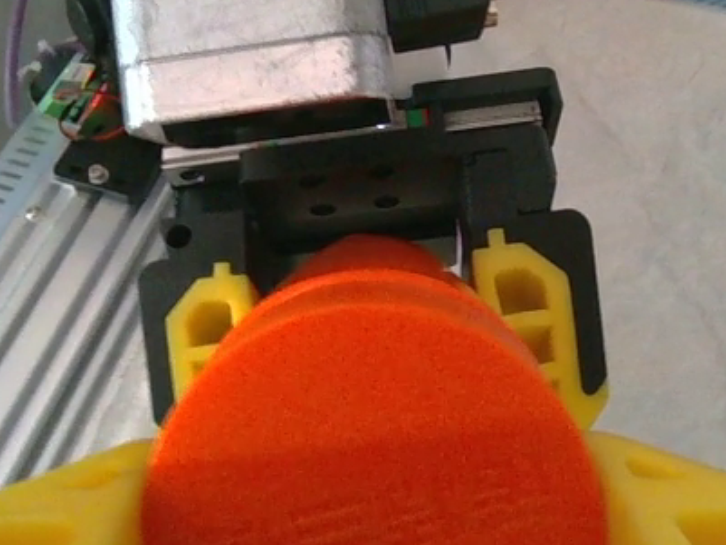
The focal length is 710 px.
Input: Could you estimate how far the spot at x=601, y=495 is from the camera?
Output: 7.9 cm
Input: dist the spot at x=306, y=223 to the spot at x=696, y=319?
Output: 36.5 cm
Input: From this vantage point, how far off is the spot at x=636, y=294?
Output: 46.8 cm
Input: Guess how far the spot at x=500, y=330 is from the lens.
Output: 8.4 cm
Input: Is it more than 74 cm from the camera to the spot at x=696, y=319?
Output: No
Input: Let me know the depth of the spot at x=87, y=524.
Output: 7.1 cm
